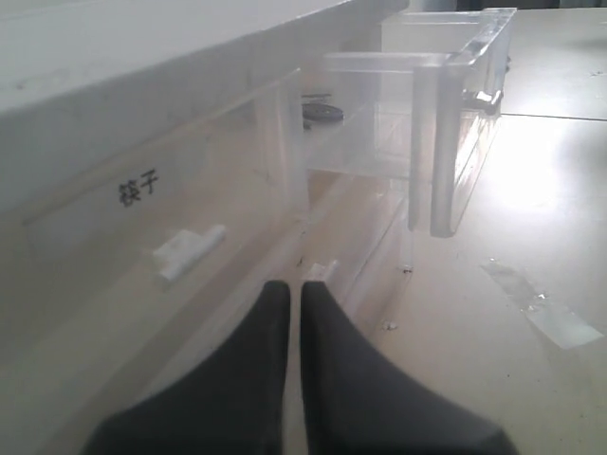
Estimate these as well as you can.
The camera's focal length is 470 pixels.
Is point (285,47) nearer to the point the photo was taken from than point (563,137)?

Yes

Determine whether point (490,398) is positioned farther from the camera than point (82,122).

Yes

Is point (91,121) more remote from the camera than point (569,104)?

No

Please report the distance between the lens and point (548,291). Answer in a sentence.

From the look of it, point (548,291) is 35 centimeters from the camera.

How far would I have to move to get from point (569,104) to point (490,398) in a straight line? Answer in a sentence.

The vector from point (569,104) to point (490,398) has a length of 60 centimeters.

